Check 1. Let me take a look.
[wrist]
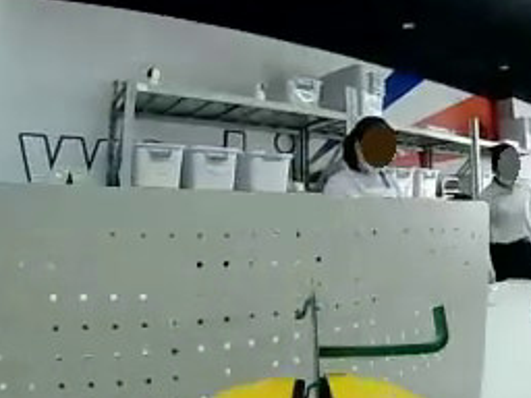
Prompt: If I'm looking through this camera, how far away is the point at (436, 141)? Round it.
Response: ~3.7 m.

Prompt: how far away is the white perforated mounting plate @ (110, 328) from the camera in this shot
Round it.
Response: ~0.3 m.

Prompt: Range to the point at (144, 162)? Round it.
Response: ~2.2 m.

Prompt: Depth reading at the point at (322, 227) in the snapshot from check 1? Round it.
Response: ~0.4 m.

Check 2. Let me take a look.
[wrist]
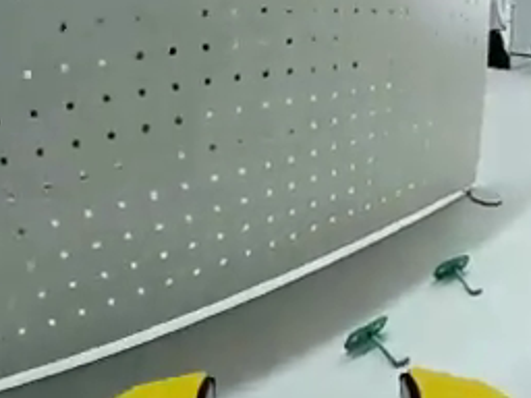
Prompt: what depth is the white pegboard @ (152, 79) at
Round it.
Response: ~0.3 m.

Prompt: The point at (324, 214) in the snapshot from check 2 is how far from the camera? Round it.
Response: ~0.4 m.

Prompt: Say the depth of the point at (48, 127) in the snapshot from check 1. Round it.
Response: ~2.5 m.

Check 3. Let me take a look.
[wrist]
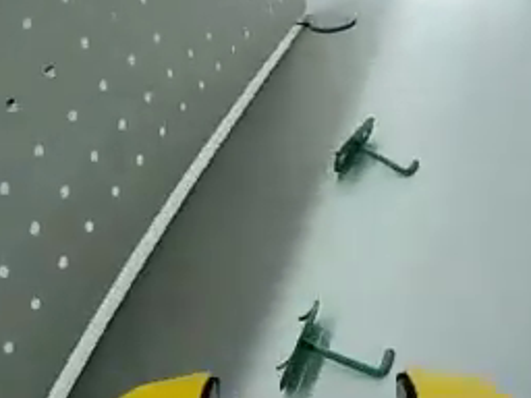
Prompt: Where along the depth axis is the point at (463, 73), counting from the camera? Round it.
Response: ~0.3 m.

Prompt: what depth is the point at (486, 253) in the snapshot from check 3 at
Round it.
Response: ~0.2 m.

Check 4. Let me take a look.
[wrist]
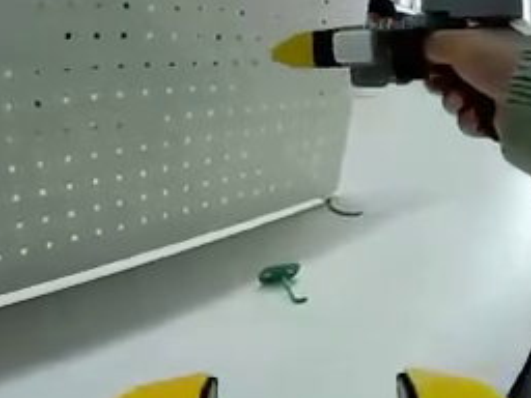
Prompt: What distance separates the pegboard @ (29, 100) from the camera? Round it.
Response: ~0.3 m.

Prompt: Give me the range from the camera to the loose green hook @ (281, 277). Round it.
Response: ~0.4 m.

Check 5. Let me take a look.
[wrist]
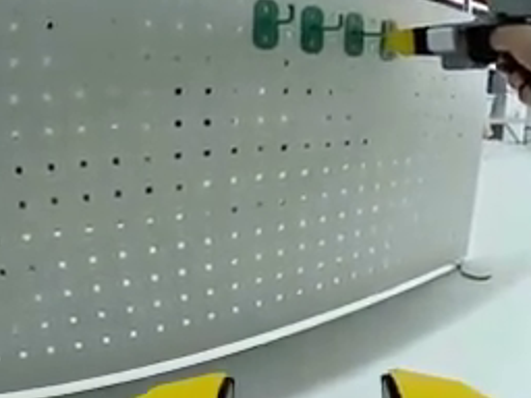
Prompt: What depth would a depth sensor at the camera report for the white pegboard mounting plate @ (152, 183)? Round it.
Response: ~0.3 m.

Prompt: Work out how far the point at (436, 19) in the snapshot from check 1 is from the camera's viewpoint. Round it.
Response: ~3.3 m.

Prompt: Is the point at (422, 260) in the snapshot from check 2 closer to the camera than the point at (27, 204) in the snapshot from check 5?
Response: No.

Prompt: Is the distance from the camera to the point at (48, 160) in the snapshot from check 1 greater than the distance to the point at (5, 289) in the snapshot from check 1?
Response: Yes.

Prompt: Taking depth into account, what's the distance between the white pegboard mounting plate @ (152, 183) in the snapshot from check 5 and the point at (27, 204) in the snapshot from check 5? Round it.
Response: ~0.1 m.

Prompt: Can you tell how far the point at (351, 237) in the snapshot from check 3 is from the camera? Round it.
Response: ~0.2 m.

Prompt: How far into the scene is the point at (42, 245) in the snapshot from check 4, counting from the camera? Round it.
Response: ~0.4 m.

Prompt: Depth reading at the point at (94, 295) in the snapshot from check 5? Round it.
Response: ~0.3 m.

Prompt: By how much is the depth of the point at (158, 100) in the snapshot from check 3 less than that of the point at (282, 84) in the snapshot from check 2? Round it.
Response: 0.1 m.

